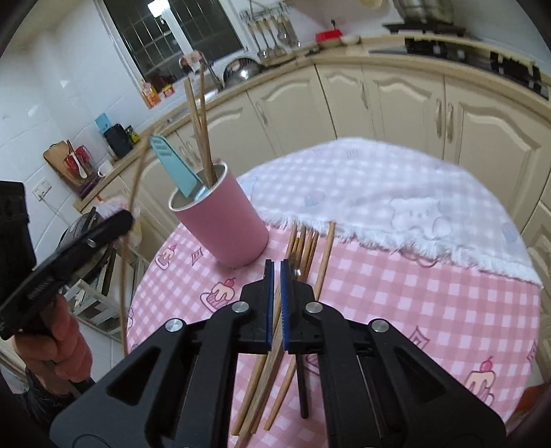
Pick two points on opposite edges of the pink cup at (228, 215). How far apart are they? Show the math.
Real size ≈ 7.4 cm
Endpoints: (195, 237), (250, 202)
Apparent size = √((250 − 195)² + (237 − 202)²) = 65 px
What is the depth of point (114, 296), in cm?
69.1
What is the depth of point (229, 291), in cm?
24.1
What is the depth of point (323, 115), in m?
1.22
